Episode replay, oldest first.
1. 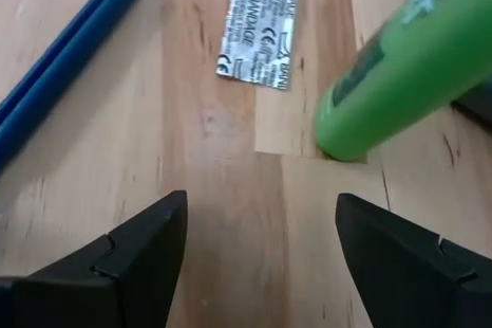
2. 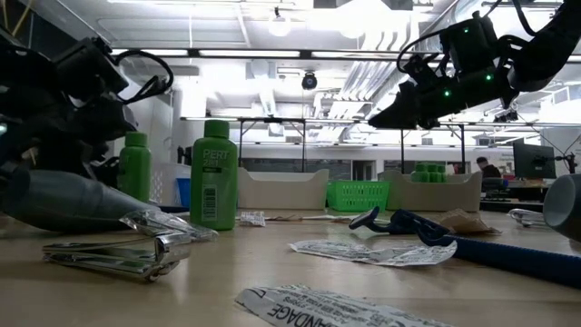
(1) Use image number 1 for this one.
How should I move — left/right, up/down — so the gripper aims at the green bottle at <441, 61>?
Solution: Right by 3.4 cm / up by 4.9 cm
